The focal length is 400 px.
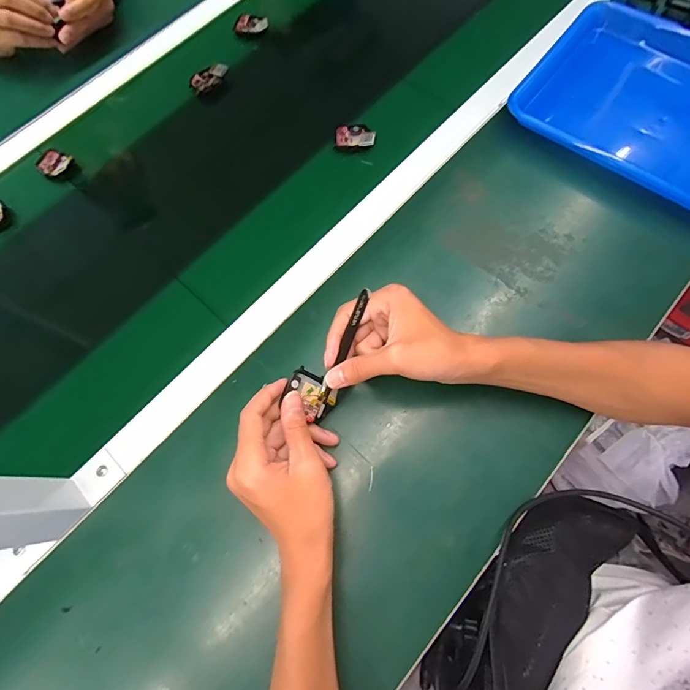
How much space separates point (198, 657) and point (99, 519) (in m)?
0.152

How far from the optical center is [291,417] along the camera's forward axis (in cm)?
33.5

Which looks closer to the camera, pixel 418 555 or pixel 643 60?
pixel 418 555

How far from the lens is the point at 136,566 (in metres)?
0.363

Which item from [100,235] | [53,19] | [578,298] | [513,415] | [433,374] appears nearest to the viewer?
[433,374]

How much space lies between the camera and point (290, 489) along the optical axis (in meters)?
0.300

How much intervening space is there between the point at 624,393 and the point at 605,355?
0.038 meters

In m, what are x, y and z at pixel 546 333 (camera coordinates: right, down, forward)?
(0.214, -0.012, 0.423)

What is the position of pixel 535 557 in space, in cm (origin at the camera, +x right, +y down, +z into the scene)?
(19.0, 21.1, 39.6)

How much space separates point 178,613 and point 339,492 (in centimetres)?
17.2

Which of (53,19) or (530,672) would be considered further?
(53,19)

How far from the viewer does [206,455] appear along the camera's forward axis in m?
0.390

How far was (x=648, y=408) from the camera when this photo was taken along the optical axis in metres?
0.352

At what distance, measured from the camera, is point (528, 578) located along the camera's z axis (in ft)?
1.278

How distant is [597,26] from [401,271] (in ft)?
1.507

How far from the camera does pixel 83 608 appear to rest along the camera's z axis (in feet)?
1.156

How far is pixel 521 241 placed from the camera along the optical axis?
0.455 meters

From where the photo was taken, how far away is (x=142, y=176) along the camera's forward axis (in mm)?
1118

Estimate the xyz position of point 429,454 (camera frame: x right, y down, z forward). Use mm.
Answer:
(81, 105, 381)

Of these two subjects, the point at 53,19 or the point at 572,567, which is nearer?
the point at 572,567

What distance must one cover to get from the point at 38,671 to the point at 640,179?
30.29 inches

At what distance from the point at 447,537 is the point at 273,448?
17.5 centimetres

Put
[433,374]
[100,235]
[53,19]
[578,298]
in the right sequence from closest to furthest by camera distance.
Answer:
[433,374] → [578,298] → [53,19] → [100,235]
